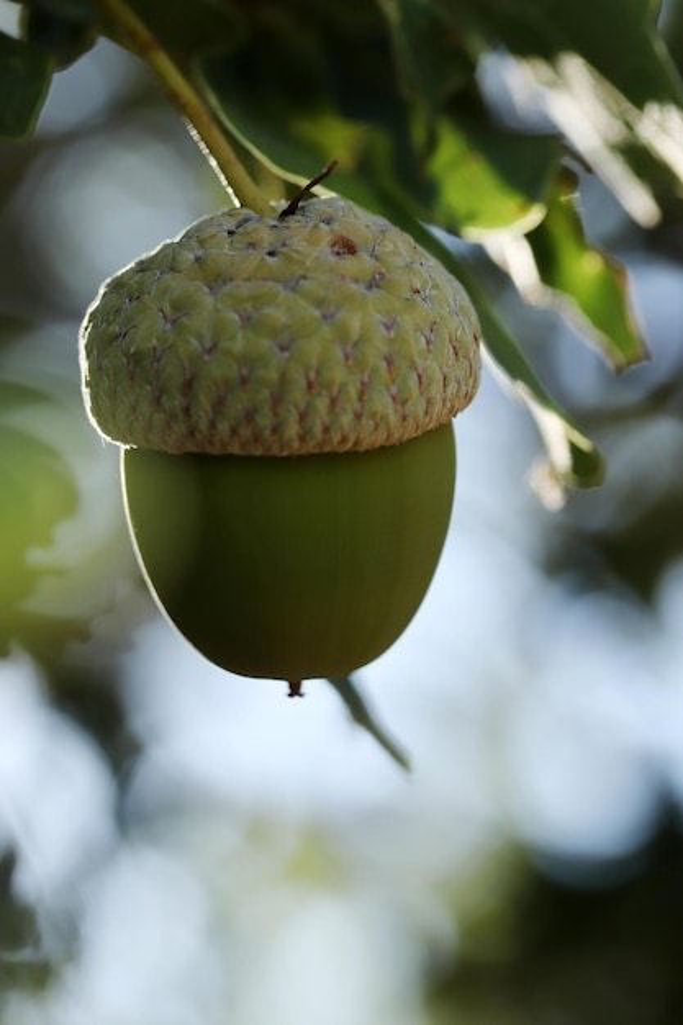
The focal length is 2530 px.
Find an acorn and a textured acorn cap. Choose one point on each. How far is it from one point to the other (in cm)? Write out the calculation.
Acorn: pixel (287, 428), depth ≈ 13.3 cm
Textured acorn cap: pixel (280, 339), depth ≈ 13.4 cm
Difference in the image plane ≈ 0.5 cm
Depth difference = 13.4 - 13.3 = 0.1 cm
Straight-line distance = sqrt(difference in the image plane^2 + depth difference^2) = sqrt(0.5^2 + 0.1^2) = 0.5 cm
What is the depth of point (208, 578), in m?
0.14
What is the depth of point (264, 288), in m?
0.14
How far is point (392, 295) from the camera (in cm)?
13.7
